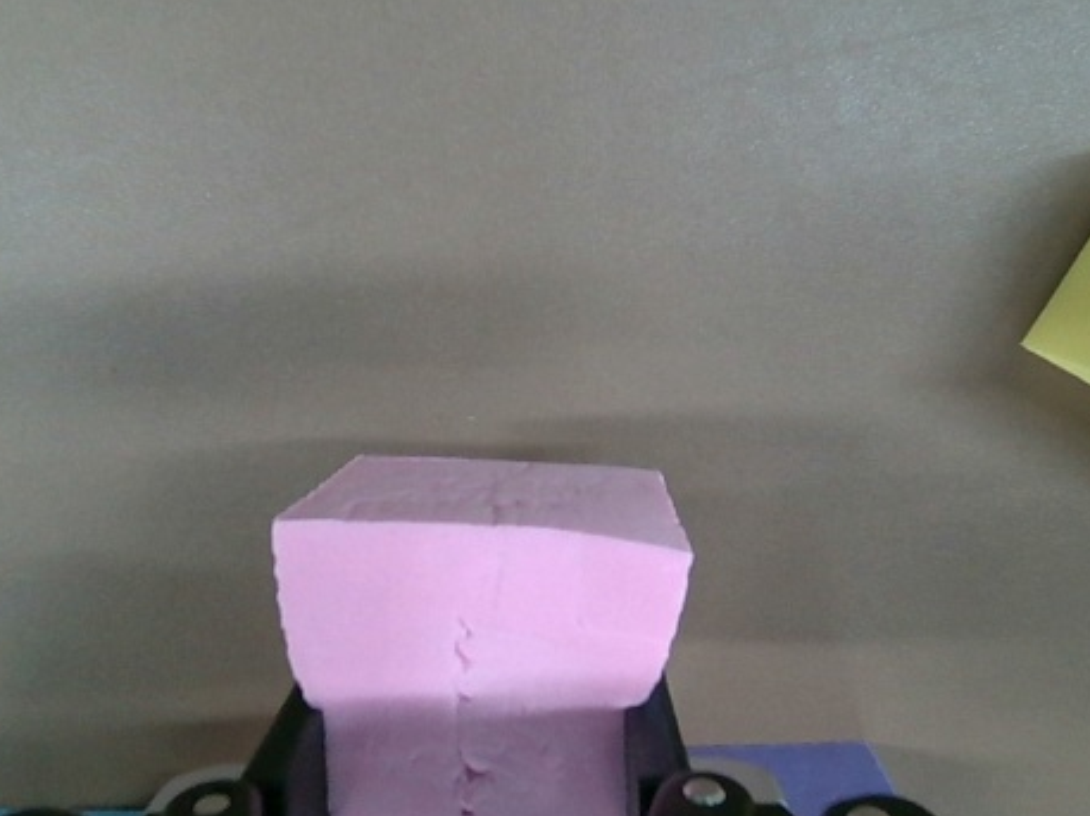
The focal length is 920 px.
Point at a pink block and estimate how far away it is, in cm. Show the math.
Pixel: (479, 610)
Edges: (295, 669), (646, 696)
Size in the image = √((646 − 295)² + (696 − 669)²) = 352 px
Actual size ≈ 5.2 cm
Distance = focal length × actual size / size in the image = 920 × 5.2 / 352 = 13.6 cm
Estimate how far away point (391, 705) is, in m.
0.136
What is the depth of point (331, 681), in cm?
13.6
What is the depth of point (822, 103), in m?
0.226
